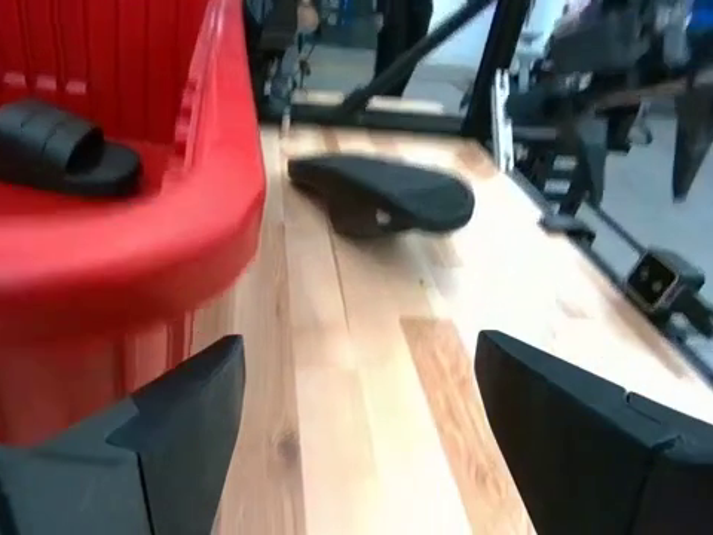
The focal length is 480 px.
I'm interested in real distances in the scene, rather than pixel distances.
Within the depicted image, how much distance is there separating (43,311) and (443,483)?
0.26 meters

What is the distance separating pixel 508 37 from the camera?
0.71 meters

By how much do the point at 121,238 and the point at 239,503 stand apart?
0.683ft

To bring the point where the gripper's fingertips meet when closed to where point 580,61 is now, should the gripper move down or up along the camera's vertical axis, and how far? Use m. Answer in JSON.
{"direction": "up", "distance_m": 0.174}

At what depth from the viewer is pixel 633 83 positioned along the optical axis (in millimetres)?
370

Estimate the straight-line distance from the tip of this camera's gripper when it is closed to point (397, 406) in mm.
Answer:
223

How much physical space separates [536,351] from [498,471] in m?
0.23

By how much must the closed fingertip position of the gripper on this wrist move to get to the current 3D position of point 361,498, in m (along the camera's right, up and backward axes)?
(0.000, -0.106, -0.152)

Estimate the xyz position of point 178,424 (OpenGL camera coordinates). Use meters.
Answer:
(-0.025, -0.022, -0.065)

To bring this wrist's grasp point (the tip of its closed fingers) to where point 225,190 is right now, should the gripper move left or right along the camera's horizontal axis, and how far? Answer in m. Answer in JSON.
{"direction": "left", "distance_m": 0.031}

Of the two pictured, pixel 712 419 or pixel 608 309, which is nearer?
pixel 712 419

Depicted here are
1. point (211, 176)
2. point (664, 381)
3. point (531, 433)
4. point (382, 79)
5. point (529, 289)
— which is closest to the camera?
point (531, 433)

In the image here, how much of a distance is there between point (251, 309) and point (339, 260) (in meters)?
0.11

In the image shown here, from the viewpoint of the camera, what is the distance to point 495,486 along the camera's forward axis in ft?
0.93

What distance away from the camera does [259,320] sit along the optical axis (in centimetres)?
36.3

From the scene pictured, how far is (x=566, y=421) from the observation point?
0.251ft

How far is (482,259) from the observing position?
49.2 cm

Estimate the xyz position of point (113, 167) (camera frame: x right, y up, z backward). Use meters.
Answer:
(-0.233, 0.096, -0.445)

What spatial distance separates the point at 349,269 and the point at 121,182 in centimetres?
23.0

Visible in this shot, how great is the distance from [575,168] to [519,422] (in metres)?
0.83

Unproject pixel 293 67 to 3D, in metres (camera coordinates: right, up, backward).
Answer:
(-0.092, 0.289, -0.692)

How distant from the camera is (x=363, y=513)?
255 mm

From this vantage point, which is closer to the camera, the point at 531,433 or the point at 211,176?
the point at 531,433

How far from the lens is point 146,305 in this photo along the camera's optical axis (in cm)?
8.6

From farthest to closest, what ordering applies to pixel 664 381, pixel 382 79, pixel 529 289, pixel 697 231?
pixel 697 231 > pixel 382 79 > pixel 529 289 > pixel 664 381

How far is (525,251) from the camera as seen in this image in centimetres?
51.8
